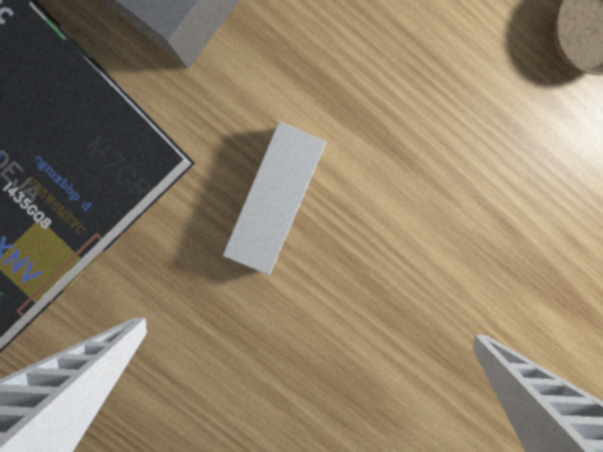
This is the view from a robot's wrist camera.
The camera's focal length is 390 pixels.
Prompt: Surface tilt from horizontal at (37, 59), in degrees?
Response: 0

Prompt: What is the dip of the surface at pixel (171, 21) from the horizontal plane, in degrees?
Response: 0

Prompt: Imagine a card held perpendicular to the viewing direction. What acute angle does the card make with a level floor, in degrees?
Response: 5

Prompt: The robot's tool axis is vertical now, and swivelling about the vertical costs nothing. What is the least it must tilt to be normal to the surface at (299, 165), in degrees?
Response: 0

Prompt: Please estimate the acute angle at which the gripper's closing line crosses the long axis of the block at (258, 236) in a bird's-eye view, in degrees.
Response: 69

